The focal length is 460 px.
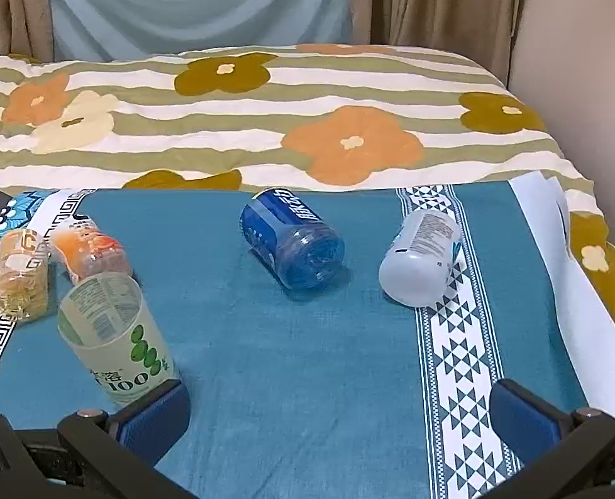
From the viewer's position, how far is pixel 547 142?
2.921 feet

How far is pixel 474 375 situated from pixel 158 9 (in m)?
1.665

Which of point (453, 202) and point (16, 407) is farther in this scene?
point (453, 202)

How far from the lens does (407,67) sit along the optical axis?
1214mm

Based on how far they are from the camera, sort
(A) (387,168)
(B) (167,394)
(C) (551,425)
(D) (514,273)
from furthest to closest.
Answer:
(A) (387,168) → (D) (514,273) → (B) (167,394) → (C) (551,425)

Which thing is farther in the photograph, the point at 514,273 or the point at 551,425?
the point at 514,273

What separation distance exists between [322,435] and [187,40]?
1.636 m

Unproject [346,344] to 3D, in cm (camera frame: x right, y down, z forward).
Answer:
(3.3, 8.0, 39.1)

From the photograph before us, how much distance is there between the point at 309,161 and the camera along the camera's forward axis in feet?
3.035

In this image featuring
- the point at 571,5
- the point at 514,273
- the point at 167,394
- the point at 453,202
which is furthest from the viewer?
the point at 571,5

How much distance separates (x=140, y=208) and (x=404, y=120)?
0.683m

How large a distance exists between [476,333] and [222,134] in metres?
0.768

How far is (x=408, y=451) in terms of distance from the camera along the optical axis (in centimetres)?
31.7

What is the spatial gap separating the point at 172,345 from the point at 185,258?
0.352 ft

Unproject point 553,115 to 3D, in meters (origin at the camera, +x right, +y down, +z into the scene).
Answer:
(0.692, -0.392, 1.168)

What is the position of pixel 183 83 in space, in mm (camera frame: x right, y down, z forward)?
(-333, -442, 1169)

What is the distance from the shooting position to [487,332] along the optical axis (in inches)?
15.42

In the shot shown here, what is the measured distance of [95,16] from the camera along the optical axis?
1.492 metres

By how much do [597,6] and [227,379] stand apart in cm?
115.6

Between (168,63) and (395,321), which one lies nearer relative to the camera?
(395,321)

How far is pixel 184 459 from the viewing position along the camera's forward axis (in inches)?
12.52

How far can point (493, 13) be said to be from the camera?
134.0 cm

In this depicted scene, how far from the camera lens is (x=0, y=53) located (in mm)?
1377
